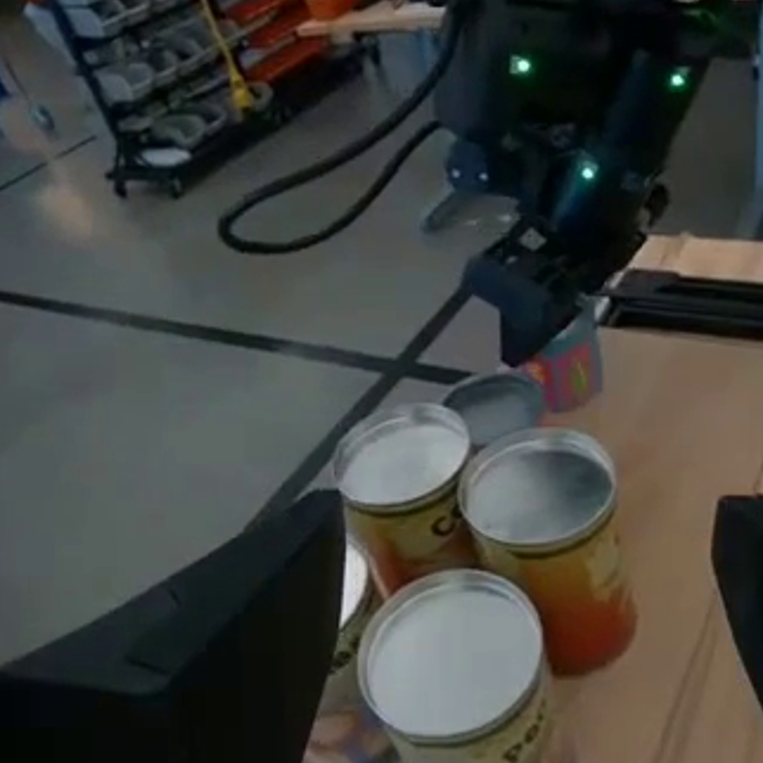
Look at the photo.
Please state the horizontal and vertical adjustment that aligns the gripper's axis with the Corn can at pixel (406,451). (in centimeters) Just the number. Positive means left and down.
[4.4, 9.0]

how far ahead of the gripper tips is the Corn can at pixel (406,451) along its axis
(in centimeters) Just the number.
23.6

